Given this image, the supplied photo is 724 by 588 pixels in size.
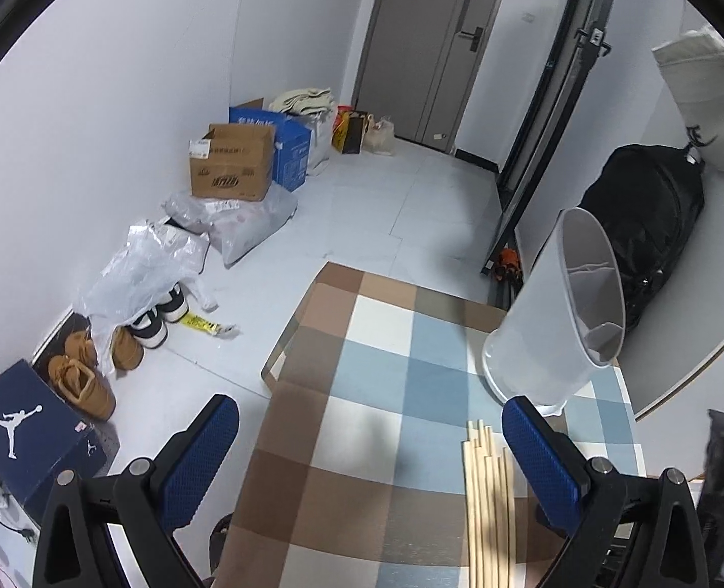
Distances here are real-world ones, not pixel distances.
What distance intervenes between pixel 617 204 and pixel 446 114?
206.0 cm

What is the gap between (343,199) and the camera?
1336mm

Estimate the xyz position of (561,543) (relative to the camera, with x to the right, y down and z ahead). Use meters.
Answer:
(0.179, 0.219, 0.166)

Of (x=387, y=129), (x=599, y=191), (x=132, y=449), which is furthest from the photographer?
(x=387, y=129)

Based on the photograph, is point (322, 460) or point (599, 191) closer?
point (322, 460)

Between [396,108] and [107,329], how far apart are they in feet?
7.718

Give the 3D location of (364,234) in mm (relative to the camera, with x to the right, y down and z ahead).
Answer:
(10, -226, 1175)

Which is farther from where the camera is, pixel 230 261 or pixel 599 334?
pixel 230 261

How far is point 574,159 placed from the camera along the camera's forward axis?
851mm

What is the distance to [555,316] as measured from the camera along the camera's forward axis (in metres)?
0.198

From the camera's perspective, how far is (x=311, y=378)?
25.4 centimetres

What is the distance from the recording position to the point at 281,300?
34.07 inches

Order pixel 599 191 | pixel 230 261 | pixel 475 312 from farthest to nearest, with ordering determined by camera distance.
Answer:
pixel 230 261 > pixel 599 191 > pixel 475 312

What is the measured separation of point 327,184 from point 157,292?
98.4 cm

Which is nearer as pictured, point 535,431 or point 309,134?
point 535,431

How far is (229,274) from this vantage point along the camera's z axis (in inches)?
35.15

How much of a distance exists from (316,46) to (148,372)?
181.9 cm

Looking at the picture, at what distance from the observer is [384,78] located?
6.456 feet

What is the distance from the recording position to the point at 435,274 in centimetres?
109.0

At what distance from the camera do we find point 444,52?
66.92 inches

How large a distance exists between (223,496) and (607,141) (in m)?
1.346

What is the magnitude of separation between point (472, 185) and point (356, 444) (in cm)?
193.4

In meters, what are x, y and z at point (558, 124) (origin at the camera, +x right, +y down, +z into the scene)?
(0.565, -0.505, 0.677)
